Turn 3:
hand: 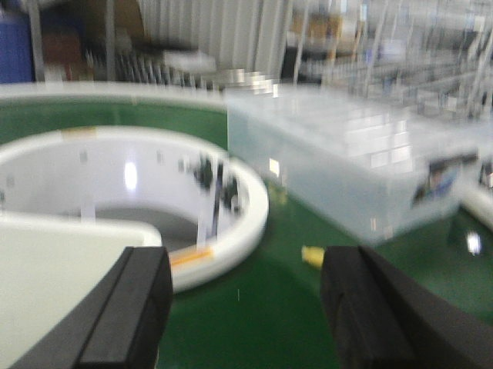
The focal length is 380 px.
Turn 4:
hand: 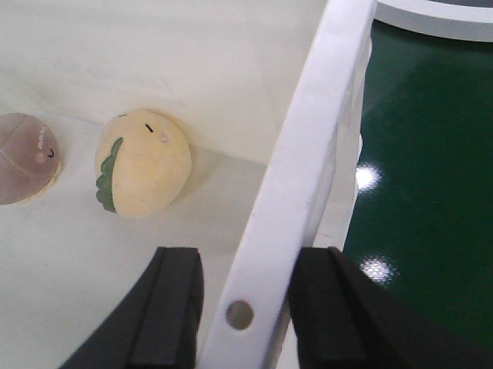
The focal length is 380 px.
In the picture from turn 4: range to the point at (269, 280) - 90 mm.
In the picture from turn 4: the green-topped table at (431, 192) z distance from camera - 375 mm.
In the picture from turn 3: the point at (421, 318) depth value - 83 mm.
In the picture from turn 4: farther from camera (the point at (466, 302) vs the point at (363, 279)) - The point at (466, 302).
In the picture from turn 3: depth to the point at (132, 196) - 1104 mm.
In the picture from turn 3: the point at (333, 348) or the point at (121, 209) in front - The point at (333, 348).
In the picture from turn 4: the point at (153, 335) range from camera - 72 mm.
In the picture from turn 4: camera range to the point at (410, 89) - 434 mm.
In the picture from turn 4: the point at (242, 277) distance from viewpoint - 90 mm.
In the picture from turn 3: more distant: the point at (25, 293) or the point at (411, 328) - The point at (25, 293).
